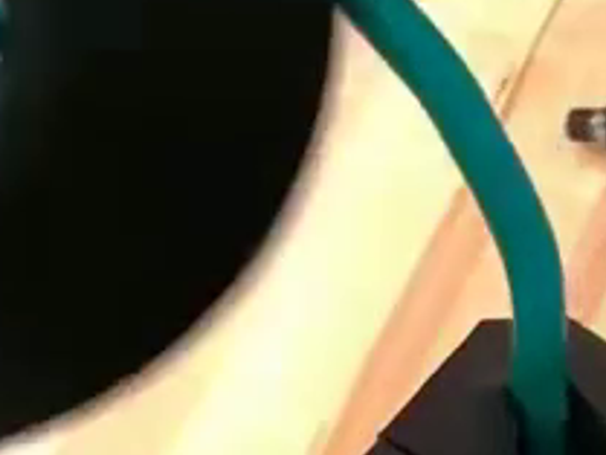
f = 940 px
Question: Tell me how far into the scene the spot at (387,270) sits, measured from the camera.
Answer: 29.2 centimeters

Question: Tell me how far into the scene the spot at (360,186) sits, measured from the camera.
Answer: 30.9 centimeters

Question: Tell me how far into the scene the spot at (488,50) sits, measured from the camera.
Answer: 31.1 centimeters

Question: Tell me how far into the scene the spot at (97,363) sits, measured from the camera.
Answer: 6.4 centimeters

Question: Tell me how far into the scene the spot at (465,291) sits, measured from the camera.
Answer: 27.7 centimeters

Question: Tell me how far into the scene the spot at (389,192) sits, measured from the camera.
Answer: 30.4 centimeters

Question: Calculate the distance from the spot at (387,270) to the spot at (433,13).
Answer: 9.9 centimeters

